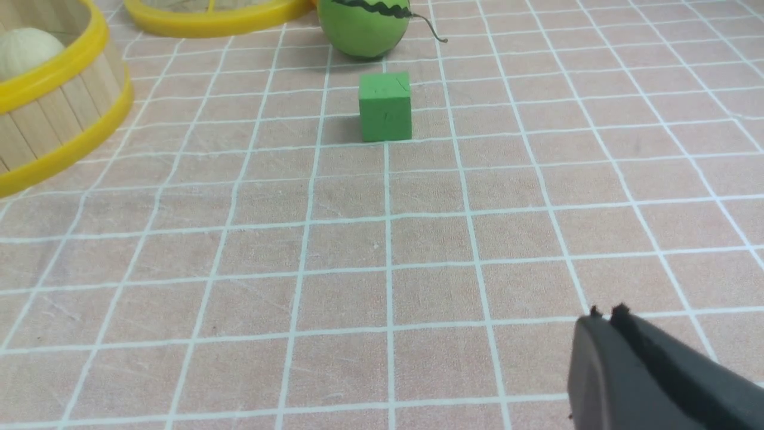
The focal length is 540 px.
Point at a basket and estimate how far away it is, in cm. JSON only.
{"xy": [173, 18], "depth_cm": 51.7}
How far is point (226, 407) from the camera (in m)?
0.24
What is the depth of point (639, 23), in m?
0.48
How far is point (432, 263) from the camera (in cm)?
29.7
